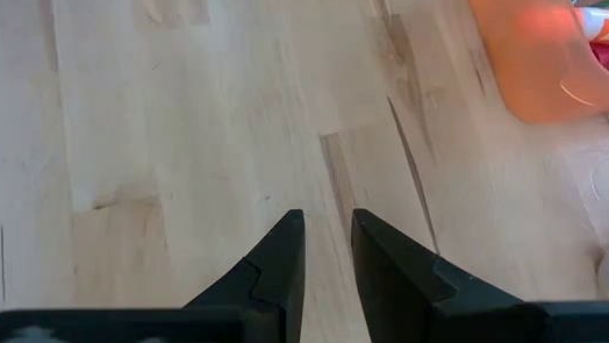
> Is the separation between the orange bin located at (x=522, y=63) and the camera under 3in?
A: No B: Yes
A
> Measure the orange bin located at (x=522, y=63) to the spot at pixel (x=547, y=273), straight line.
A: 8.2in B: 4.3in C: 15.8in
B
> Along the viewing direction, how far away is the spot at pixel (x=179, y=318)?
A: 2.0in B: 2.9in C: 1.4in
C
